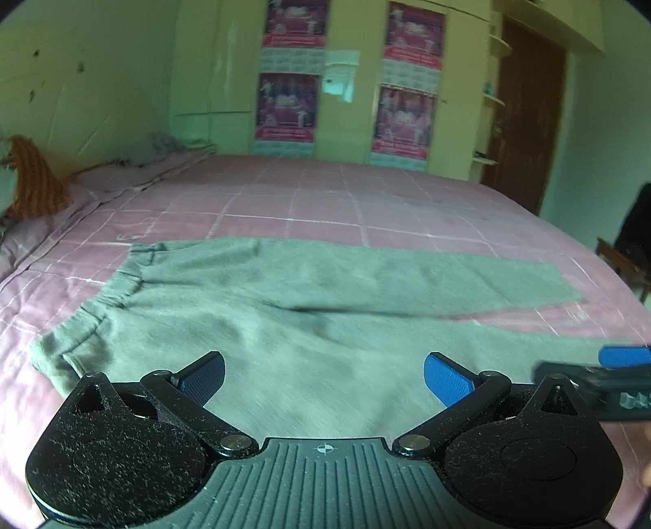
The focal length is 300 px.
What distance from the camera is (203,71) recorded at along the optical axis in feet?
5.07

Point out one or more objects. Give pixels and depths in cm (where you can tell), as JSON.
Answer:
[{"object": "pink checked bedspread", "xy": [326, 204], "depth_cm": 67.7}, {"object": "brown door", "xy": [525, 122], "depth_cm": 217.1}, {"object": "orange cloth", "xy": [37, 183]}, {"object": "wooden chair", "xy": [627, 261]}]

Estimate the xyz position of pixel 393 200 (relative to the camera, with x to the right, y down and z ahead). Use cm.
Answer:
(17.0, -21.0, 76.1)

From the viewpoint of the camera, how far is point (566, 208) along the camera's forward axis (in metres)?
2.26

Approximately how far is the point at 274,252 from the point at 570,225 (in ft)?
9.90

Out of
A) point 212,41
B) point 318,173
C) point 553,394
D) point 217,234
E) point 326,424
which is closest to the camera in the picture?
point 553,394

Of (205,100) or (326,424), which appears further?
(205,100)

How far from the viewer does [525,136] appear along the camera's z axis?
2.24 meters

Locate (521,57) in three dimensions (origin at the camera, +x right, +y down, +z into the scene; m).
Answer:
(1.784, -2.069, 1.826)

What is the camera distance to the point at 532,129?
2198mm

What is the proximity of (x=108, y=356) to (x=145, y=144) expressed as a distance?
1.22 m

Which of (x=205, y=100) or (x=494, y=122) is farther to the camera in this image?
(x=494, y=122)

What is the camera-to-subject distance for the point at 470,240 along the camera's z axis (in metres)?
0.58

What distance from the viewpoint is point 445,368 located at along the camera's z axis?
115mm

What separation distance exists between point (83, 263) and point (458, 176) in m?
2.21

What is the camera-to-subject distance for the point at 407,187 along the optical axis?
0.93m

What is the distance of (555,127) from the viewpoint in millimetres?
2163
